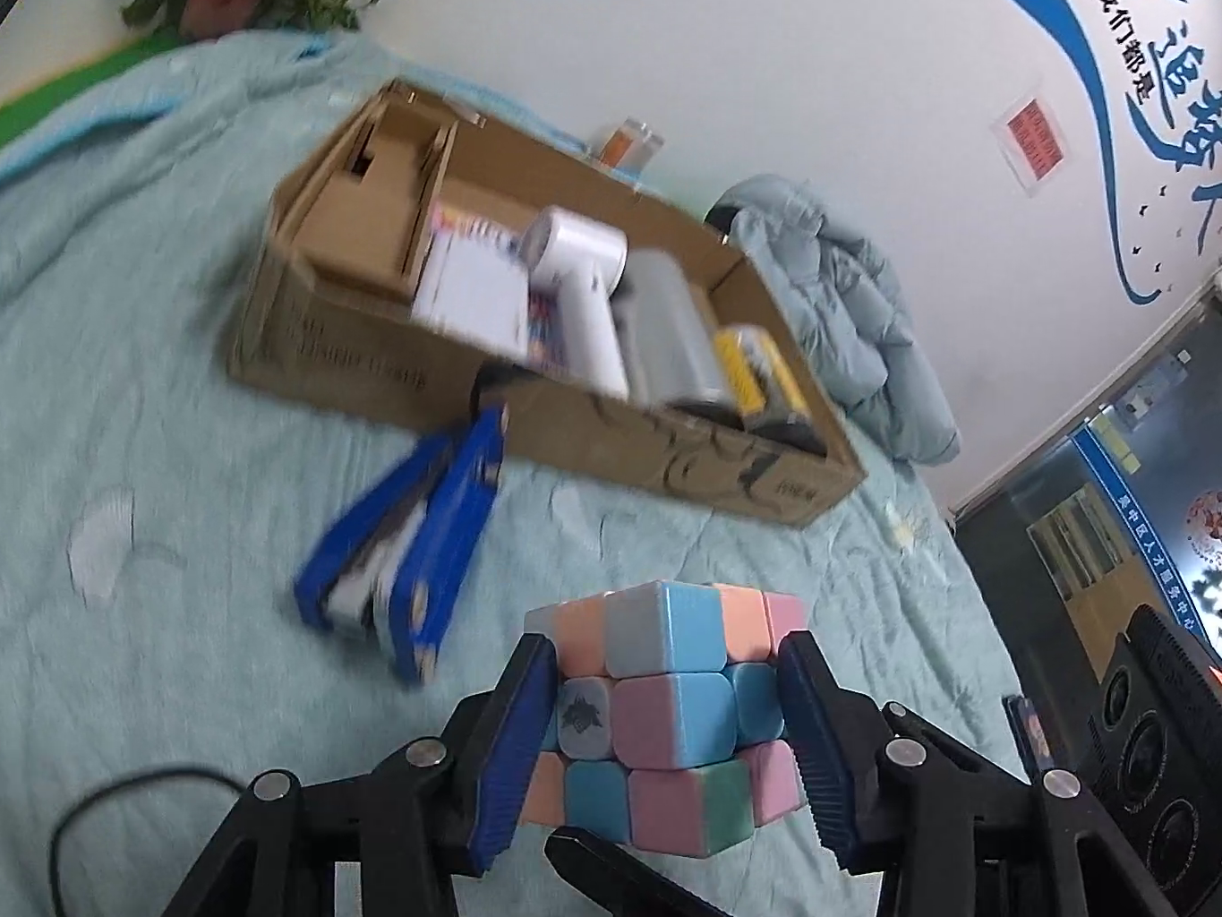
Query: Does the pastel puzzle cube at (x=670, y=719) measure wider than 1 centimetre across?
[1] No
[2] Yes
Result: [2]
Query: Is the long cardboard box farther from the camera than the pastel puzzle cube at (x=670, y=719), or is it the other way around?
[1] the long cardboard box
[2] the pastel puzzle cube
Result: [1]
